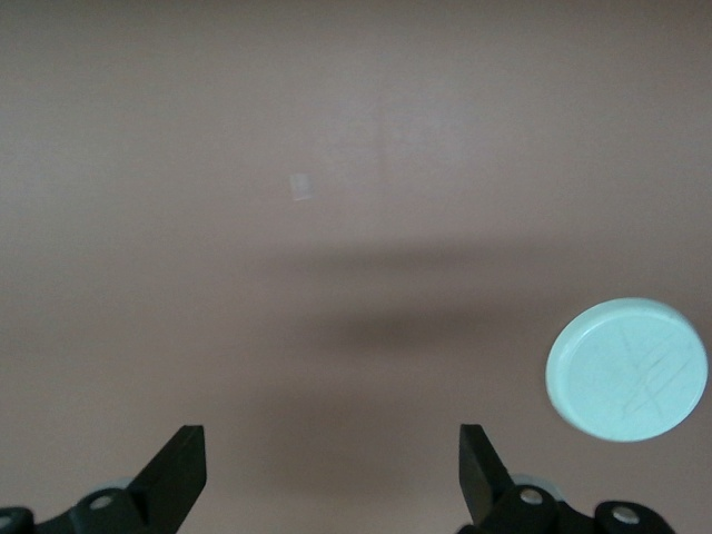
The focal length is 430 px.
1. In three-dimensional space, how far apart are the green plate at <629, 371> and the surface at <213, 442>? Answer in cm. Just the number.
53.9
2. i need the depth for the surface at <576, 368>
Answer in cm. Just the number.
50.3
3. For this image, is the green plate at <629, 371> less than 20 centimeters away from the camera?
no
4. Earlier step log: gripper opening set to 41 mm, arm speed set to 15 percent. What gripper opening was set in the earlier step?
41 mm
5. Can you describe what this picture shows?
A round, pale turquoise plate-like object lies on a plain brownish-grey surface, with two black gripper fingers at the bottom edge.
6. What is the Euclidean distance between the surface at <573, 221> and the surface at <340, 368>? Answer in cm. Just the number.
32.9
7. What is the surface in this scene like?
It is a plain, smooth, brownish-grey surface with soft shadows on it.
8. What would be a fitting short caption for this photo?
Pale turquoise disc near a gripper
